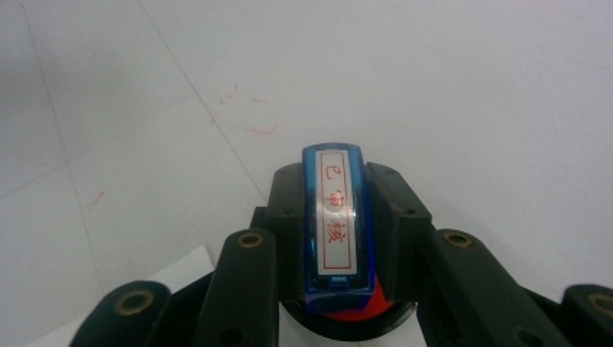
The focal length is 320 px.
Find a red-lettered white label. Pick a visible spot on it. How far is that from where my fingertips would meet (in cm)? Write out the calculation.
Where the fingertips would meet: pixel (330, 191), depth ≈ 11.2 cm
Red-lettered white label: pixel (334, 194), depth ≈ 9.0 cm
Ahead = object depth − fingertip depth = 9.0 − 11.2 = -2.2 cm
Right of the fingertips ≈ -0.1 cm
Down from the fingertips ≈ 0.0 cm
Total distance = √(ahead² + right² + down²) = √((-2.2)² + (-0.1)² + 0.0²) = 2.2 cm
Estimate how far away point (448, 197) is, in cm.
15.4
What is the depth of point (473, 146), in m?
0.166
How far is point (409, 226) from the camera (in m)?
0.074
